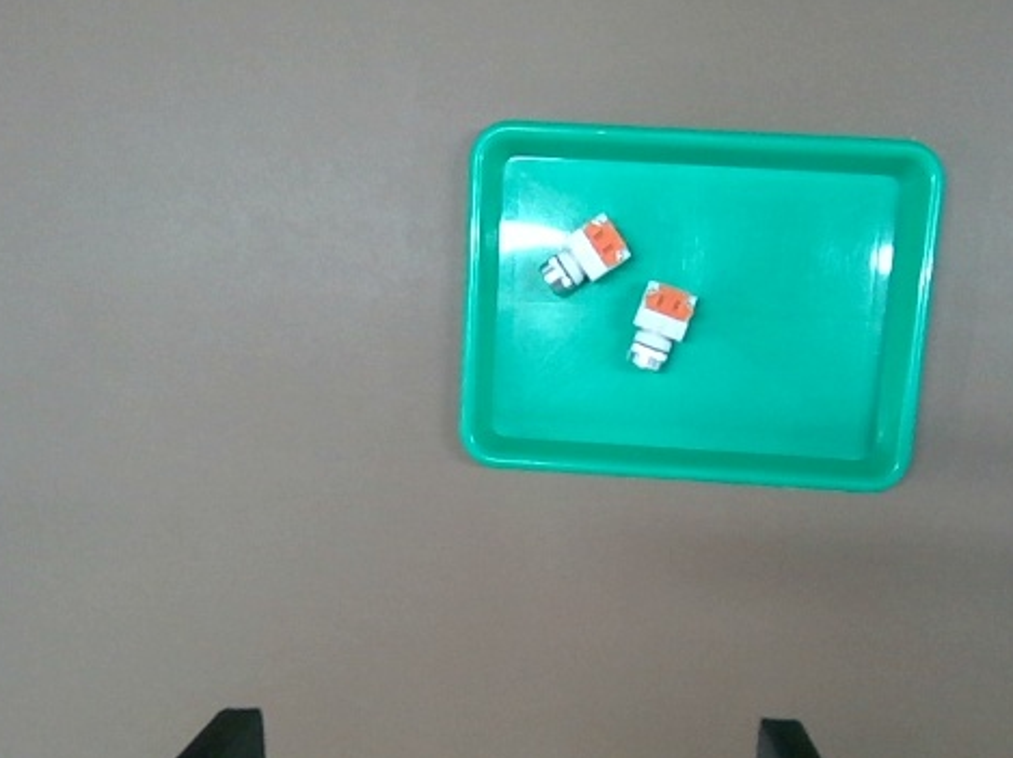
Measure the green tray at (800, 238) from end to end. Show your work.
Actual span ≈ 33.6 cm
Opposite edges: (467, 294), (924, 317)
Span in pixels = √((924 - 467)² + (317 - 294)²) = 458 px
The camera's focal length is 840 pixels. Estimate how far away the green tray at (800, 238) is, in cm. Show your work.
Depth = focal length × actual span / span in pixels = 840 × 33.6 / 458 = 61.6 cm
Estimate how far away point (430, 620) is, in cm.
69.0
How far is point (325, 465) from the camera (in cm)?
67.3
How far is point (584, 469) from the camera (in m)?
0.640
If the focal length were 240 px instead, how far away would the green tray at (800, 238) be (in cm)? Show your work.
Depth = focal length × actual span / span in pixels = 240 × 33.6 / 458 = 17.6 cm
